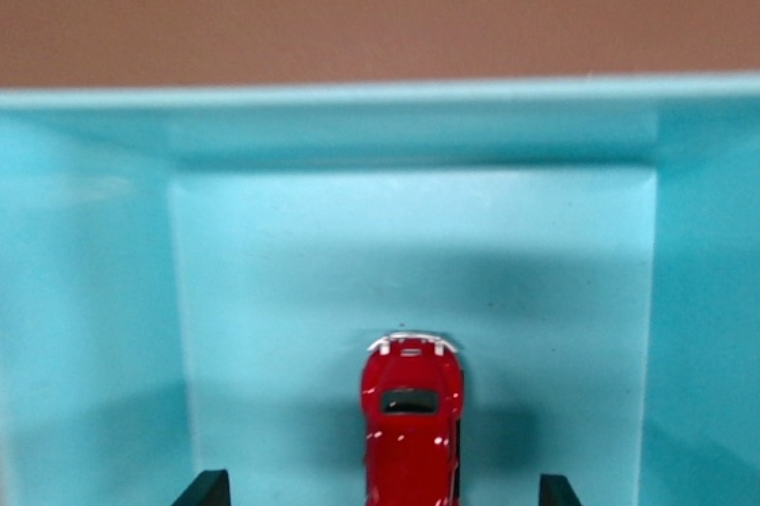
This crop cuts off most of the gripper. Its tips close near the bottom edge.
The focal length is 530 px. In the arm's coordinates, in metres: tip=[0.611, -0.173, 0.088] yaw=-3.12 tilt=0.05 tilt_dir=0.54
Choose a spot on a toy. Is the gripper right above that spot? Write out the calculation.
Toy: at (413, 375)
Spot straight below the gripper: (401, 424)
Offset right in the image ≈ 0.004 m
Offset up in the image ≈ 0.020 m
Image right, in the arm's axes = (cos(yaw), sin(yaw)) = (cos(-3.12), sin(-3.12)) = (-1.000, -0.022)
Image up, in the arm's axes = (-sin(yaw), cos(yaw)) = (0.022, -1.000)
Move = offset right * image right + offset up * image up = 0.004 * (-1.000, -0.022) + 0.020 * (0.022, -1.000) = (-0.004, -0.020) m
Target = tip + move = (0.611, -0.173) + (-0.004, -0.020) = (0.607, -0.193) m
Length of the move = sqrt((-0.004)^2 + (-0.020)^2) = 0.02040 m
Lined up (within 0.02 m)? 0.02040 >= 0.02, so no
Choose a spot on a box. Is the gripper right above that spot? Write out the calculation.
Box: at (624, 246)
Spot straight below the gripper: (401, 424)
Offset right in the image ≈ 0.101 m
Offset up in the image ≈ 0.071 m
Image right, in the arm's axes = (cos(yaw), sin(yaw)) = (cos(-3.12), sin(-3.12)) = (-1.000, -0.022)
Image up, in the arm's axes = (-sin(yaw), cos(yaw)) = (0.022, -1.000)
Move = offset right * image right + offset up * image up = 0.101 * (-1.000, -0.022) + 0.071 * (0.022, -1.000) = (-0.099, -0.073) m
Target = tip + move = (0.611, -0.173) + (-0.099, -0.073) = (0.512, -0.246) m
Length of the move = sqrt((-0.099)^2 + (-0.073)^2) = 0.123 m
Lined up (within 0.02 m)? 0.123 >= 0.02, so no
